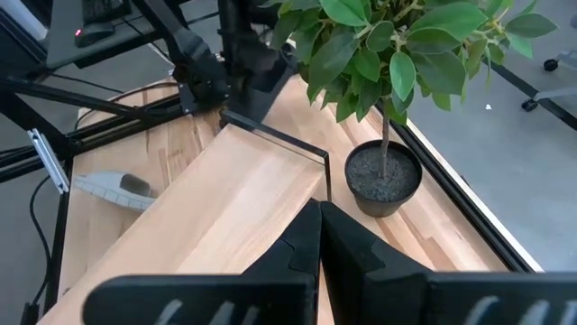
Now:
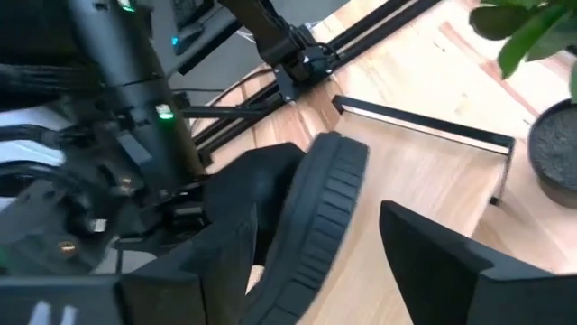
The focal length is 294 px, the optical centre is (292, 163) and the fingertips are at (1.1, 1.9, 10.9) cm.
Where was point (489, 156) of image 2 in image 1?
[315, 166]
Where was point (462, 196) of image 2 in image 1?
[295, 190]
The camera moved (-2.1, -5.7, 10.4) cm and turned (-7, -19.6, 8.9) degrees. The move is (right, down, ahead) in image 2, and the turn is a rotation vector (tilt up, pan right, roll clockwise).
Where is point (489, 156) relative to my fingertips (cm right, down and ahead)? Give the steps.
In image 1: (315, 166)
Lens distortion: small
With the camera's turn undone = (315, 166) rotated by (7, 19.6, -8.9) degrees = (421, 116)
Parallax in x = 421 - 489 = -68 px
Pixels from centre = 421 - 292 = 129 px
Depth = (focal length * move right - pixels from centre * move ahead) / parallax = (294 * (-2.1) - 129 * 10.4) / (-68) = (-617.4 - 1341.6) / (-68) = -1959 / (-68) = 28.8 cm
Right of the camera ≈ 19.5 cm
Down from the camera ≈ -0.7 cm
Offset = (right, down, depth) - fingertips = (19.5, -0.7, 28.8) - (1.1, 1.9, 10.9) = (18.4, -2.6, 17.9) cm
Is that point where the fingertips would close? no
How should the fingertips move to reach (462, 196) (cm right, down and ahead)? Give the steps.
In image 1: (295, 190)
Lens distortion: small
With the camera's turn undone = (295, 190) rotated by (7, 19.6, -8.9) degrees = (401, 145)
Parallax in x = 401 - 462 = -61 px
Pixels from centre = 401 - 292 = 109 px
Depth = (focal length * move right - pixels from centre * move ahead) / parallax = (294 * (-2.1) - 109 * 10.4) / (-61) = (-617.4 - 1133.6) / (-61) = -1751 / (-61) = 28.7 cm
Right of the camera ≈ 16.8 cm
Down from the camera ≈ 3.2 cm
Offset = (right, down, depth) - fingertips = (16.8, 3.2, 28.7) - (1.1, 1.9, 10.9) = (15.7, 1.3, 17.8) cm
Is that point where the fingertips would close? no
